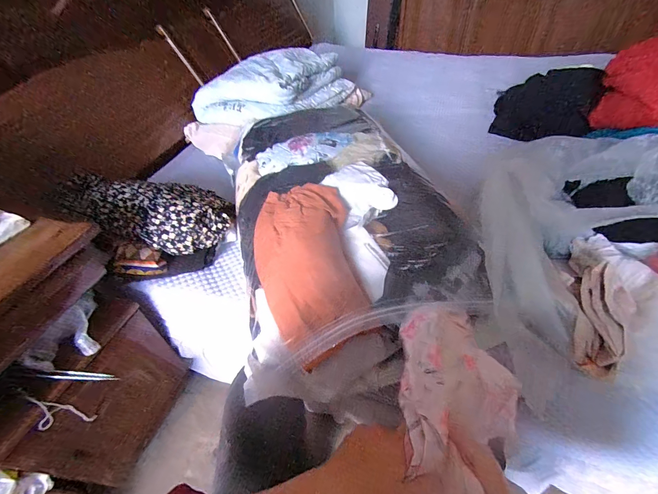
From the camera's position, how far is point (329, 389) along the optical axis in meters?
0.501

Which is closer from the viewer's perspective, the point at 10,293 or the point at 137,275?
the point at 10,293

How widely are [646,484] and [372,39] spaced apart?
2618 mm

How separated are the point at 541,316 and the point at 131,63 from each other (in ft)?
4.083

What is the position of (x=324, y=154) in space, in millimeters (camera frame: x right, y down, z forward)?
(-9, -201, 658)

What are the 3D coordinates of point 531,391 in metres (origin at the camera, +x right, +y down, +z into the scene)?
(0.298, 0.213, 0.443)

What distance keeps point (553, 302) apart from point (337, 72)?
107.8 cm

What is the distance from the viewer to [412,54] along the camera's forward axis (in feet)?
5.422

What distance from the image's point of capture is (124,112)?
93.8cm

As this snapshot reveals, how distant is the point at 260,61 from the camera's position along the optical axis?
40.30 inches

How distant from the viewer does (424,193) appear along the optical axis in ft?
1.849

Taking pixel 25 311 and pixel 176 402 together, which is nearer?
pixel 25 311

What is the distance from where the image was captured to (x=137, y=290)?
0.637 meters

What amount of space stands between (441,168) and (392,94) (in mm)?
548

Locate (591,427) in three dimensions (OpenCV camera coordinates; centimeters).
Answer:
(41.6, 28.5, 47.8)

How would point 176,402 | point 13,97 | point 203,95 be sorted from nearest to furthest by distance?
point 13,97
point 176,402
point 203,95

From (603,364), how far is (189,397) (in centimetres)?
101.4

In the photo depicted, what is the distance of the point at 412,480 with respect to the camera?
290 millimetres

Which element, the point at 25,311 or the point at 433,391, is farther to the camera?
the point at 25,311

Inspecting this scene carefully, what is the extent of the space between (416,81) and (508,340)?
4.576 ft

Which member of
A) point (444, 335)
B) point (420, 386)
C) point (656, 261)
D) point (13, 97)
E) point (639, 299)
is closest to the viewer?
point (420, 386)

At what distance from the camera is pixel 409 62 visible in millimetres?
1588

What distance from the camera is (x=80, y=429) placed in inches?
23.03
